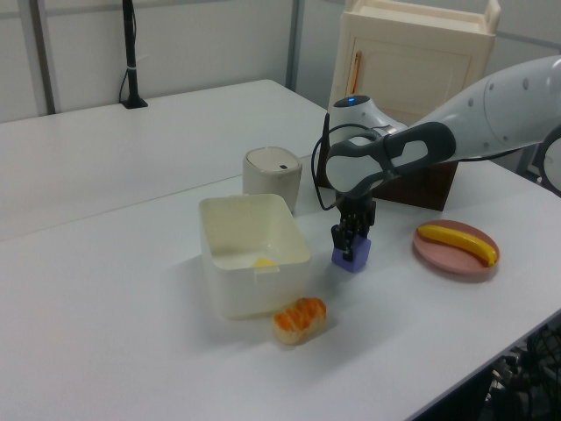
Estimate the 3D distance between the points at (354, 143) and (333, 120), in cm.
10.8
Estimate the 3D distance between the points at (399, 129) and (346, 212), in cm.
22.0
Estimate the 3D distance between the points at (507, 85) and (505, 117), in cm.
4.1
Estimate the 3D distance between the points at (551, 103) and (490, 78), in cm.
10.3
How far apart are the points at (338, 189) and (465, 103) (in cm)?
26.2
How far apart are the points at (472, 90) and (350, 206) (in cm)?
38.7
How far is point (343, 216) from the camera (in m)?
1.094
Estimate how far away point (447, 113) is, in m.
0.753
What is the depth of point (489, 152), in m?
0.747
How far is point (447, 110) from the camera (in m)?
0.755
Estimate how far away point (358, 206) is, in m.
1.070
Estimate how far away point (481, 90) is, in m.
0.723
